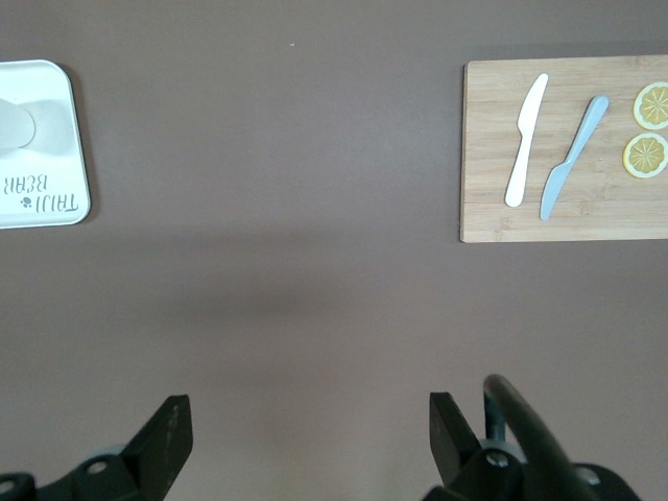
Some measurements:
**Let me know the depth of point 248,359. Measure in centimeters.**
60.5

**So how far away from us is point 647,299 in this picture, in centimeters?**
57.4

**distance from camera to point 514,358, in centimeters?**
59.5

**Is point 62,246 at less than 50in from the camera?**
yes

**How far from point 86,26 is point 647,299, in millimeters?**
862

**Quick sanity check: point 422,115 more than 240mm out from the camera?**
yes

